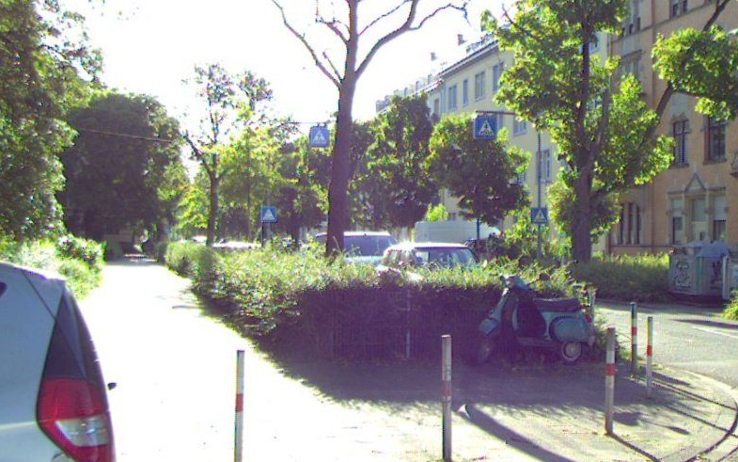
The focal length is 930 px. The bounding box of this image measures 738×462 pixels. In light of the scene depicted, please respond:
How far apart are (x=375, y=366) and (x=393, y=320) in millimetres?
794

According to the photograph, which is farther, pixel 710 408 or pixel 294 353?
pixel 294 353

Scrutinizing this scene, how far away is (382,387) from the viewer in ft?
31.1

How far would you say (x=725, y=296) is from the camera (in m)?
22.5

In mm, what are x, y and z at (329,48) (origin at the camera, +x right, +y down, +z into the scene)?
(-697, -3120, 16481)

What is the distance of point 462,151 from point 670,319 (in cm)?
2130

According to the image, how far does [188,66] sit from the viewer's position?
41.7m

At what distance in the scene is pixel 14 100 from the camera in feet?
67.1

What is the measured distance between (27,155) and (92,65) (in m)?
3.73

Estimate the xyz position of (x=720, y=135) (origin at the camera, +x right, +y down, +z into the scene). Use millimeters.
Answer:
(14972, -3903, 39026)

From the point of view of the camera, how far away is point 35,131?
1669cm

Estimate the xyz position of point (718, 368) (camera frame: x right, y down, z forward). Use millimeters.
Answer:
(4393, 1658, 11560)

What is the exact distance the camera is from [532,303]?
11402 mm

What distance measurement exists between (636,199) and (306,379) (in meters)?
38.0

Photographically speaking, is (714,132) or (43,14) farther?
(714,132)

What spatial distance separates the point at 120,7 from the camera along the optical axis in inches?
716

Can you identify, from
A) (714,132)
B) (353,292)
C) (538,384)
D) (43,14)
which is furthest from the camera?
(714,132)

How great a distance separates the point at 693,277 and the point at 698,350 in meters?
10.9

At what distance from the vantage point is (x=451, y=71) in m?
72.8

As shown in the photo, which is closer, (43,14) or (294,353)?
(294,353)

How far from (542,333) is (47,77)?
1522 centimetres

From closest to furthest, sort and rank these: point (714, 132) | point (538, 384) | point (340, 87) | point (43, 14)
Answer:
point (538, 384) → point (340, 87) → point (43, 14) → point (714, 132)

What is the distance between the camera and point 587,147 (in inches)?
1181
